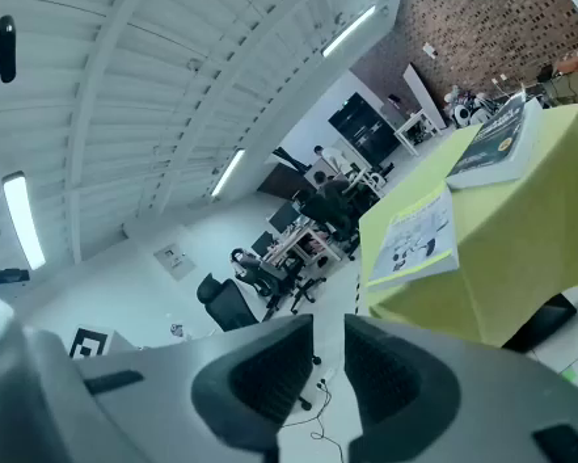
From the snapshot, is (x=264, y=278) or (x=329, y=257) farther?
(x=329, y=257)

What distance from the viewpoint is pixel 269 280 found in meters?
2.752

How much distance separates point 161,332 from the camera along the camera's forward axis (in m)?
2.454

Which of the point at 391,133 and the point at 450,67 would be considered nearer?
the point at 450,67

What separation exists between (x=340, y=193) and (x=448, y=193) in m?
2.199

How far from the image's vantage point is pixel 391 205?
634 millimetres

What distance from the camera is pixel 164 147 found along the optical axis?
8.493ft

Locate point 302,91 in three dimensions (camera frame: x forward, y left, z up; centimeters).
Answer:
(350.2, -17.6, 283.1)

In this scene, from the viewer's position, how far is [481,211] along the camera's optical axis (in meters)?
0.233

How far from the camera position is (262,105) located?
3461 millimetres

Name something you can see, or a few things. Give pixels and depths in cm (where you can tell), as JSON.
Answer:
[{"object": "light book", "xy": [420, 239]}, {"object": "blue book", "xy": [496, 138], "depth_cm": 22.7}]

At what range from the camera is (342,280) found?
2.446 m

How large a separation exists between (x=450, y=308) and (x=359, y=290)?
5.919 feet

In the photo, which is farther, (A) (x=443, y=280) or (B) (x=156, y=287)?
(B) (x=156, y=287)

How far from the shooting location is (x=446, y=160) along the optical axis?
47.3 centimetres

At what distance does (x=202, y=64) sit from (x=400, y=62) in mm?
4473

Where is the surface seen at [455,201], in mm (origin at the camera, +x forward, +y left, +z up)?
(317, -338, 60)

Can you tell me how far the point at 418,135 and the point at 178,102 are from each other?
4956 millimetres
